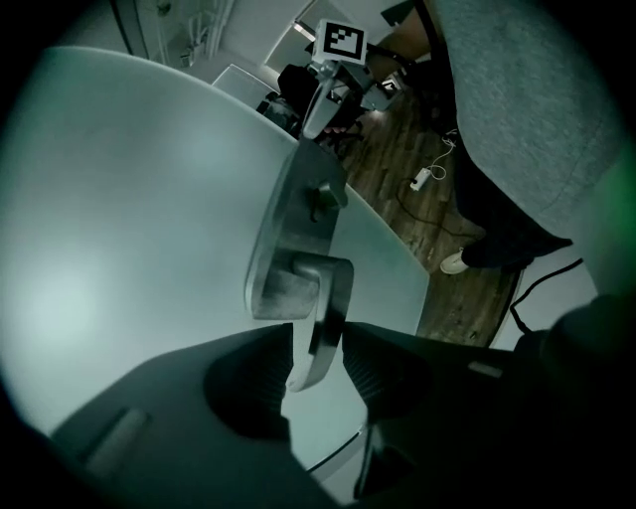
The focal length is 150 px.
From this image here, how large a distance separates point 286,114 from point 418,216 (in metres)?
2.636

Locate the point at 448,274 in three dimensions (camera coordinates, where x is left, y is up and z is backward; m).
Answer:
(-0.760, -0.134, -0.703)

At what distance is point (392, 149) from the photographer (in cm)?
116.6

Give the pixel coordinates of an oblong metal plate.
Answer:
(288, 230)

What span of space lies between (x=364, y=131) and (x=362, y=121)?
0.856ft

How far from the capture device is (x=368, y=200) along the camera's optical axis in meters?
1.245

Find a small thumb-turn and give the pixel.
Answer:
(335, 194)

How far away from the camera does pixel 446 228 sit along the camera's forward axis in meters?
0.761

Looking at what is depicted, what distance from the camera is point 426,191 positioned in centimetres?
89.1

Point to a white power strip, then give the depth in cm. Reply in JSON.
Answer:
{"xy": [423, 180], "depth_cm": 89.5}

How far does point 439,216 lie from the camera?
805 mm

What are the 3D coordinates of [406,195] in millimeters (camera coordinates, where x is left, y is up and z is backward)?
(-675, 430, -998)

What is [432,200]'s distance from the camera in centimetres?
85.3

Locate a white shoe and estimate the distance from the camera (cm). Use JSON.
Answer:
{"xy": [454, 262], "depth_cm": 65.5}

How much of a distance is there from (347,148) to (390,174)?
82.3 centimetres

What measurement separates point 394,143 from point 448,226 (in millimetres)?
974

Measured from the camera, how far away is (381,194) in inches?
45.80

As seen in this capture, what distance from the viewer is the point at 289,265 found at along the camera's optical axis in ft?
0.424
